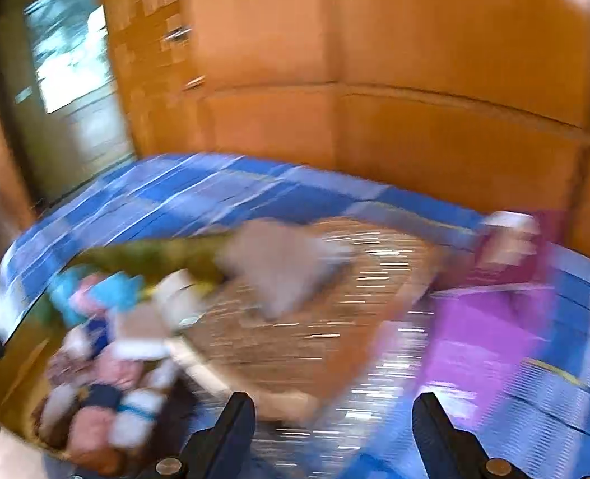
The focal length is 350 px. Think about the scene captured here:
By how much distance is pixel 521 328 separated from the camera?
0.470 ft

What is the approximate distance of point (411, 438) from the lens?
0.205 m

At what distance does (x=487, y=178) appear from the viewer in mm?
434

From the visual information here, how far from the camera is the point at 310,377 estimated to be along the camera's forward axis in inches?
6.03

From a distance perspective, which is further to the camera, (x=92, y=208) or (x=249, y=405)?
(x=92, y=208)

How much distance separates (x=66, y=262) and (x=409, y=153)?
617 millimetres

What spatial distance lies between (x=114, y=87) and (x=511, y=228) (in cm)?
222.3

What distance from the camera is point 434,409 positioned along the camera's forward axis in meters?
0.088

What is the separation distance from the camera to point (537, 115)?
0.342 m

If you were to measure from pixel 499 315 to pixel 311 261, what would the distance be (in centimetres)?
11.1

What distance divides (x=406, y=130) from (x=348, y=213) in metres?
0.161

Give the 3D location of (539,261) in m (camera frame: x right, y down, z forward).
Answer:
(0.124, 0.006, 0.143)

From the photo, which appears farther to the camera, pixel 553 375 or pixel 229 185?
pixel 229 185

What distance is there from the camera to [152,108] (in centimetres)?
162.9

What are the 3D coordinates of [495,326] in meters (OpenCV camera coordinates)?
(0.103, 0.042, 0.152)

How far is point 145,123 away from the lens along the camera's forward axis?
1.748 metres

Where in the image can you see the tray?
[15, 363]

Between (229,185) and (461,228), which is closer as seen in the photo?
(461,228)
